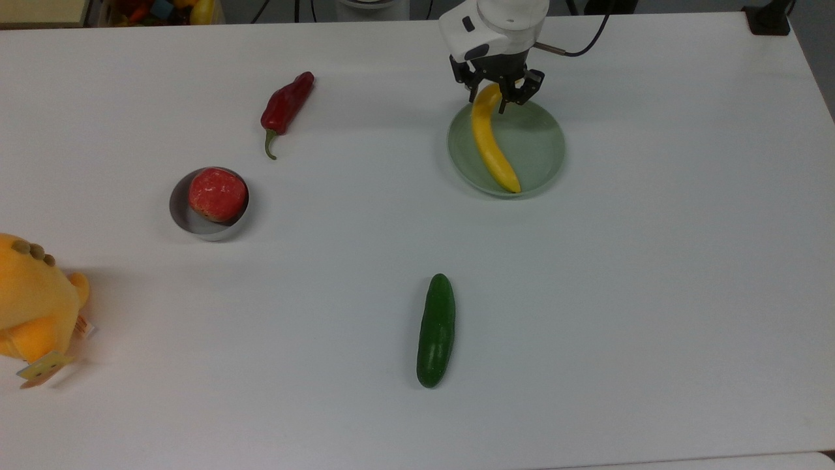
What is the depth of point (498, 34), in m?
0.710
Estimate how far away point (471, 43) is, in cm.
71.5
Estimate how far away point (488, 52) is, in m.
0.736
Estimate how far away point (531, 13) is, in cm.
68.5
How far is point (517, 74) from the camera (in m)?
0.823
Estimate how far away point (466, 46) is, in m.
0.717
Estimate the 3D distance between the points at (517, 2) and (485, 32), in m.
0.062
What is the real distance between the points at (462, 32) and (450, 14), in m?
0.031
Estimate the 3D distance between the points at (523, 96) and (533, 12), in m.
0.187
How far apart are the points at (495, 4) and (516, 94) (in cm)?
20.9
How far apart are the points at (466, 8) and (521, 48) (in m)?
0.086
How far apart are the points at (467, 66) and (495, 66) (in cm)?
10.6
